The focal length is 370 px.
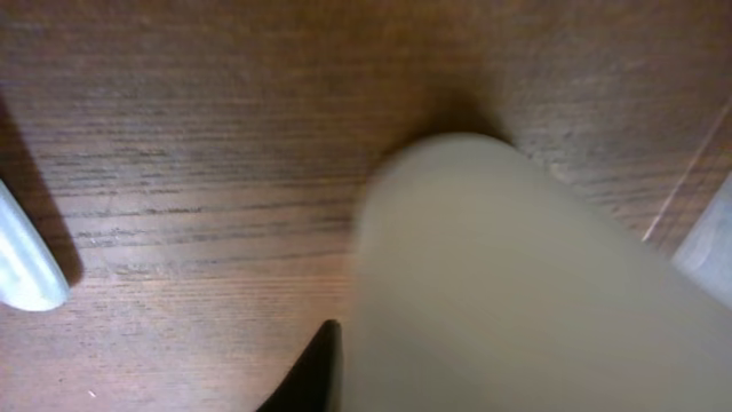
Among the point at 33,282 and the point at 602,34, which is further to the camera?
the point at 33,282

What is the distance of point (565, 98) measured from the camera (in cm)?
10.4

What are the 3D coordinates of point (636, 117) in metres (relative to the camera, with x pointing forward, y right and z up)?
(0.108, 0.079, 0.026)

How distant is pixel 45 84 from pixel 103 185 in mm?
30

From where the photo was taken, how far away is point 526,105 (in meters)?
0.104

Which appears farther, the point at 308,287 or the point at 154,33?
the point at 308,287

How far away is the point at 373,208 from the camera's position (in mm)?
114

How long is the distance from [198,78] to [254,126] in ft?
0.059

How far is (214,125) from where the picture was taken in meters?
0.101

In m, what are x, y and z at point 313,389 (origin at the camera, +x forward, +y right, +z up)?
(0.061, -0.009, -0.030)

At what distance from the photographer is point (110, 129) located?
0.328ft

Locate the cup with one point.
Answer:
(515, 287)

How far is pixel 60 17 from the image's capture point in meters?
0.085

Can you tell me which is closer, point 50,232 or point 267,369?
point 50,232

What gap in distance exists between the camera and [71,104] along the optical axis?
9.6cm

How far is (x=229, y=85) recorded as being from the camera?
0.314ft

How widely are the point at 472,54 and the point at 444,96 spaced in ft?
0.041

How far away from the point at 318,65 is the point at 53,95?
0.224 feet
